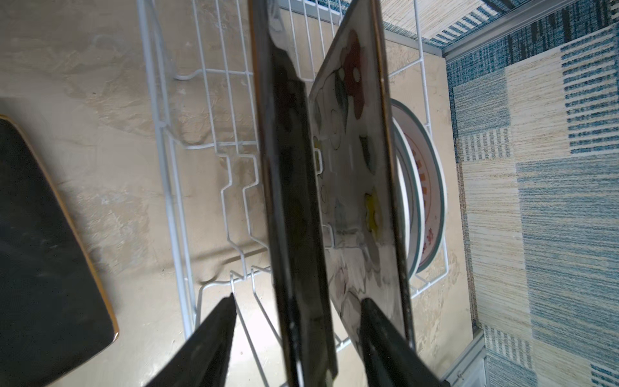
Sideways move to line up with the outermost square plate at 349,94, please. [cm] -> 2.8 cm right
Does the TCP fall short of the outermost square plate at 349,94 after 12 cm along its heading? Yes or no? -> No
